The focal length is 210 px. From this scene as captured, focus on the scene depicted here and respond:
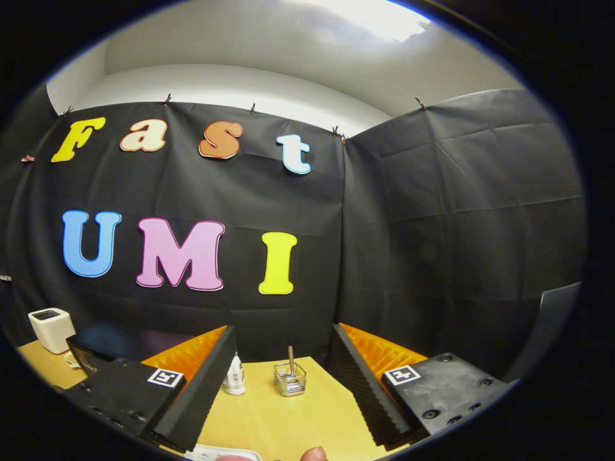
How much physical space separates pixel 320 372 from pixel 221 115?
4.670ft

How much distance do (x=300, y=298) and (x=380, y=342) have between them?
86.5 centimetres

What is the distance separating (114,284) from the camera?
53.5cm

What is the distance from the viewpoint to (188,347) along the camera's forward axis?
0.288ft

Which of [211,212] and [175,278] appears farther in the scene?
[211,212]

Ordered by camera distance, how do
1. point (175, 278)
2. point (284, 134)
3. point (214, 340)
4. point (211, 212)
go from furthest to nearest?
point (284, 134) → point (211, 212) → point (175, 278) → point (214, 340)

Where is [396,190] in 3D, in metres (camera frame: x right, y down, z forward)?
(0.437, -0.224, 0.942)

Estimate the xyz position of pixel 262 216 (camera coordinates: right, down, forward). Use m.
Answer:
(-0.196, -0.074, 0.915)

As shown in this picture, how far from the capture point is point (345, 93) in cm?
175.1

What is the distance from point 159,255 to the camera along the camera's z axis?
2.179ft

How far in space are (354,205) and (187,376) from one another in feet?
3.710

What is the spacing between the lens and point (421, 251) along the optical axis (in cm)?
79.1

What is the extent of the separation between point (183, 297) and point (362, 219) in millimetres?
942

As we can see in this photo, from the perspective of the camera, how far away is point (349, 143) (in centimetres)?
126.2

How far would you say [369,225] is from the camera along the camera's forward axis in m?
1.053

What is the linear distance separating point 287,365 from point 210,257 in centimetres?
54.8

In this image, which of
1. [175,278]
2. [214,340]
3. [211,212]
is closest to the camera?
[214,340]

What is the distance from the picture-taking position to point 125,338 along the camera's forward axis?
1.609 feet

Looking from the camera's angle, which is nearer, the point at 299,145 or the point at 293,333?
the point at 293,333

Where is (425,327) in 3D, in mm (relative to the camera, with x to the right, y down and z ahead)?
(497, 443, 676)

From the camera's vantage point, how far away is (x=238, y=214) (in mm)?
862

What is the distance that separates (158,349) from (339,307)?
2.896ft

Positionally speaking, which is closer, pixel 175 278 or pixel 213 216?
pixel 175 278
